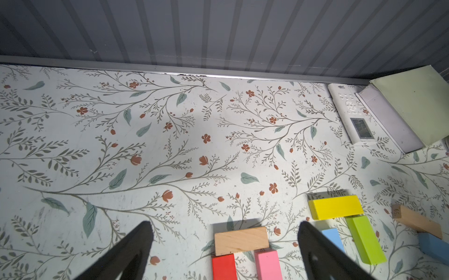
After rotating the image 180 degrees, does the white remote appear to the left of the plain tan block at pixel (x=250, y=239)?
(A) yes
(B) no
(A)
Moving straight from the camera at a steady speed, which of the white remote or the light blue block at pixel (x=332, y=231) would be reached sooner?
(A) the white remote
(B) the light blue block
(B)
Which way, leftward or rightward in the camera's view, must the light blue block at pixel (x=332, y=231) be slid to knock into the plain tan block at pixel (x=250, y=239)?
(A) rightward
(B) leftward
(B)
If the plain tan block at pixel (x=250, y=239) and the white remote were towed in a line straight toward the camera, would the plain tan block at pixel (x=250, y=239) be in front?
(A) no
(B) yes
(B)
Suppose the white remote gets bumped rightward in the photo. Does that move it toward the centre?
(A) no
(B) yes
(A)
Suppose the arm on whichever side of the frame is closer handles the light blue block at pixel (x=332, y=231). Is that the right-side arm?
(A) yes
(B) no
(A)
